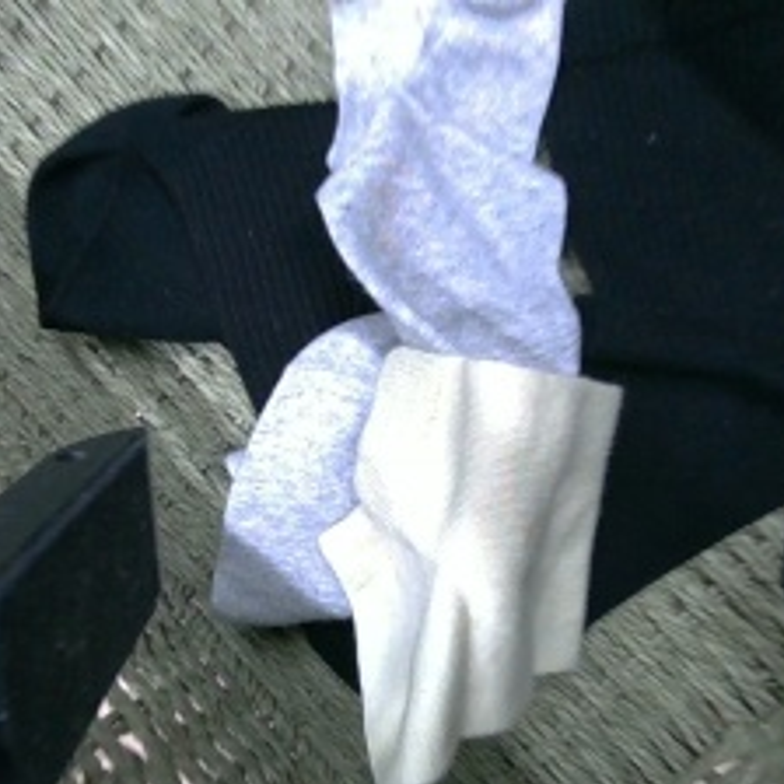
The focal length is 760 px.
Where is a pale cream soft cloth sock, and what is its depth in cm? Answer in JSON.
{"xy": [456, 551], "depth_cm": 15.8}
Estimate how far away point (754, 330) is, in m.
0.202
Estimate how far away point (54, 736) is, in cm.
7.0
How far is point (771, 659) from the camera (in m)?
0.209
